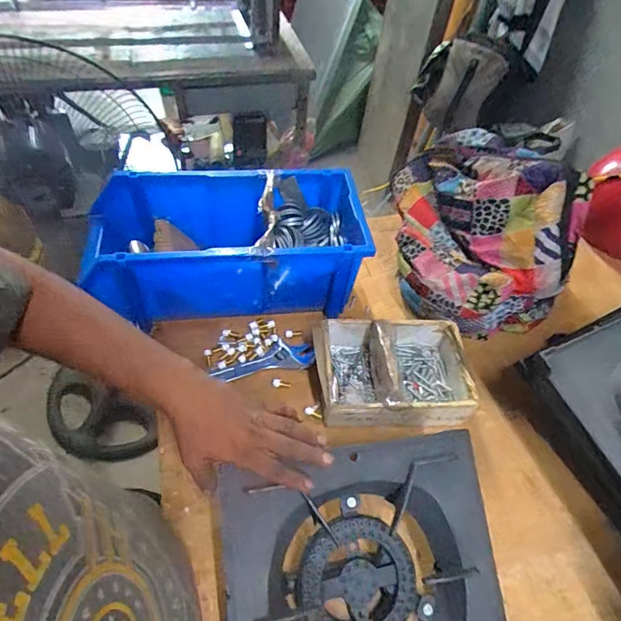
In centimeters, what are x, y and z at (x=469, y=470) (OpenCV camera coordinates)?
(18.4, 18.6, 49.7)

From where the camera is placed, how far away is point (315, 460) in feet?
1.461

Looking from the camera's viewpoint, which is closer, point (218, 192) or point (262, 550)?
point (262, 550)

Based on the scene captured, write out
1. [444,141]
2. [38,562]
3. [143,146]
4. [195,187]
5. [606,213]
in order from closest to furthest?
[38,562] < [195,187] < [444,141] < [606,213] < [143,146]

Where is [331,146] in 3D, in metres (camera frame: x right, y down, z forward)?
(0.121, -0.959, 2.507)

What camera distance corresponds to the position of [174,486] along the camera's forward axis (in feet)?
1.882

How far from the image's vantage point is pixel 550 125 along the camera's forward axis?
125.2cm

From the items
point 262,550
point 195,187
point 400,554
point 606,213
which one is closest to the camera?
point 262,550

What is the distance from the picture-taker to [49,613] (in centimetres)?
22.5

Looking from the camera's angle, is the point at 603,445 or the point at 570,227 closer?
the point at 603,445

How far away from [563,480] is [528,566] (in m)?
0.147

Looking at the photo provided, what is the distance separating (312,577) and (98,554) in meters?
0.278

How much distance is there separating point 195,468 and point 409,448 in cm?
24.0

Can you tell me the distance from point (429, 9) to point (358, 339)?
1553mm

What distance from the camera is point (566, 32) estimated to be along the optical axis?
1172 mm

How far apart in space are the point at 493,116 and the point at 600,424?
114.3cm

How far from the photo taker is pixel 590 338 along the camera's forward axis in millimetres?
553

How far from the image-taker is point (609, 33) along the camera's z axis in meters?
1.135

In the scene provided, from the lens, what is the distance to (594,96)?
1.184 meters

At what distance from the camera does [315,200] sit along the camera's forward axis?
30.45 inches

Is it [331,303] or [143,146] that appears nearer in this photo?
[331,303]

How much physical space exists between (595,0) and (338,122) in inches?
56.04

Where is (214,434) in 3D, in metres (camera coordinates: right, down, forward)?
(-0.097, 0.125, 0.431)
